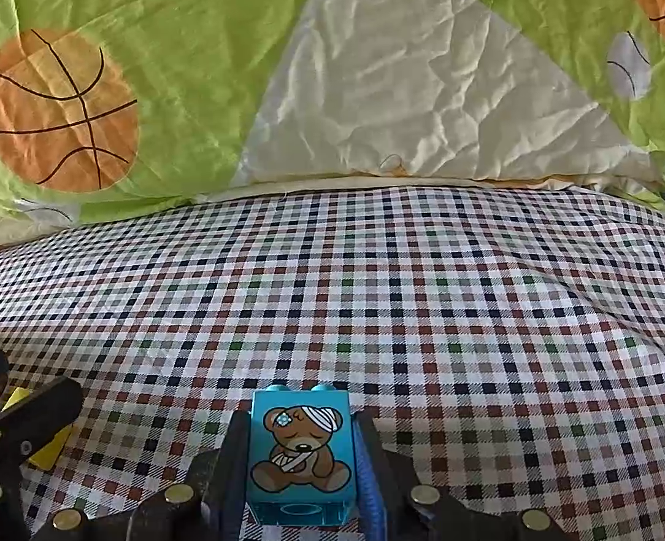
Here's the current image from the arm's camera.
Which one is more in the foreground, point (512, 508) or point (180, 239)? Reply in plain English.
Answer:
It's point (512, 508).
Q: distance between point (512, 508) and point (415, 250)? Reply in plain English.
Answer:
Straight line: 16.1 cm.
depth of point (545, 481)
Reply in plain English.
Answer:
Close to 11.5 cm.
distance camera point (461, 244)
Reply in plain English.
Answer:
I'd say 23.7 cm.
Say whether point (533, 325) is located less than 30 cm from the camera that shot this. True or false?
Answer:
true
